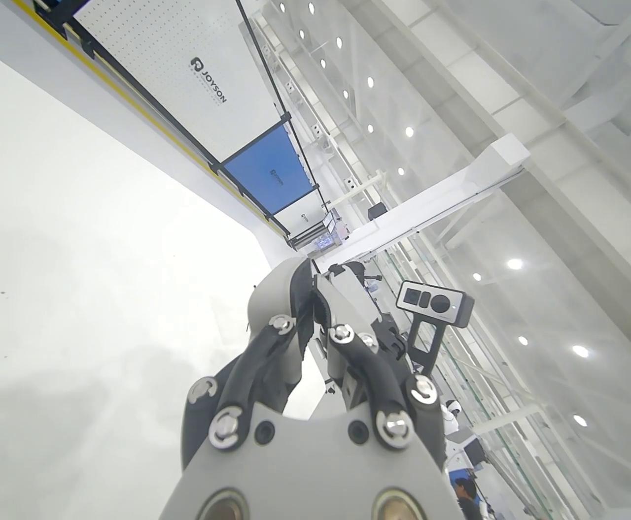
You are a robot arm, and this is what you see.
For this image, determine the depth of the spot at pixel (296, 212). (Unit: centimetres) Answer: It's 282.2 cm away.
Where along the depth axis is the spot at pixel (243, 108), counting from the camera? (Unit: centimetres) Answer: The camera is 156.5 cm from the spot at pixel (243, 108).
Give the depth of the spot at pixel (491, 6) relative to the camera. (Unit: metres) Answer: About 2.522 m.
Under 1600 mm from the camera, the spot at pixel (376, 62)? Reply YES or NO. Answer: NO
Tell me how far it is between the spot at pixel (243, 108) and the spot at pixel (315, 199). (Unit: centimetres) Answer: Around 135.2 cm, point to point.
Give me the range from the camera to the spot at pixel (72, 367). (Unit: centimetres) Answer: Its depth is about 18.0 cm.
